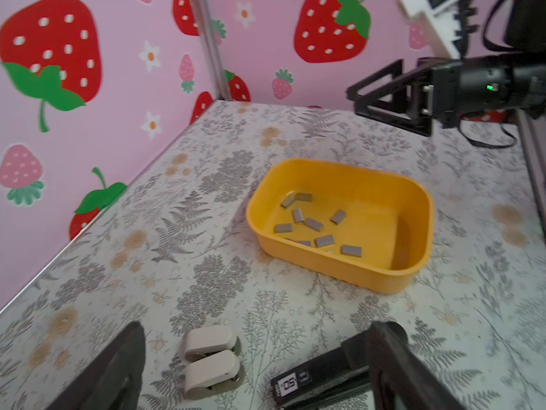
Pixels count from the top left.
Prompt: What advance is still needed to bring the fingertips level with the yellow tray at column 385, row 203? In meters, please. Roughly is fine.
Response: Still 0.33 meters.

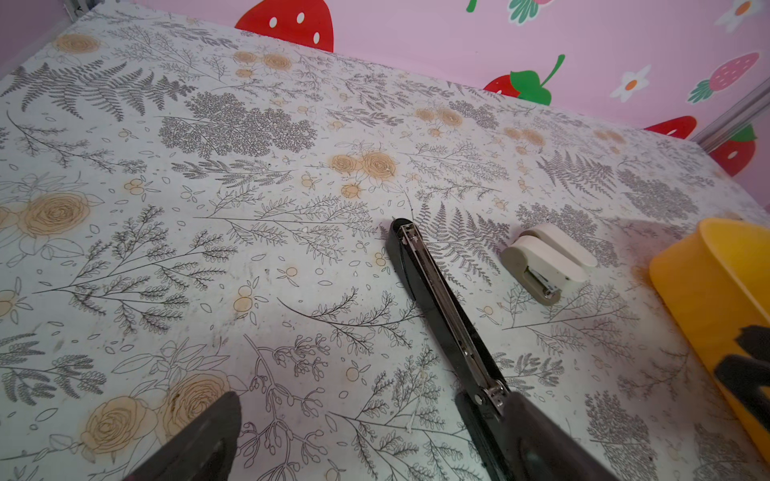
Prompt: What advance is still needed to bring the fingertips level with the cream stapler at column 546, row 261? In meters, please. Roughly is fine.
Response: Still 0.15 meters.

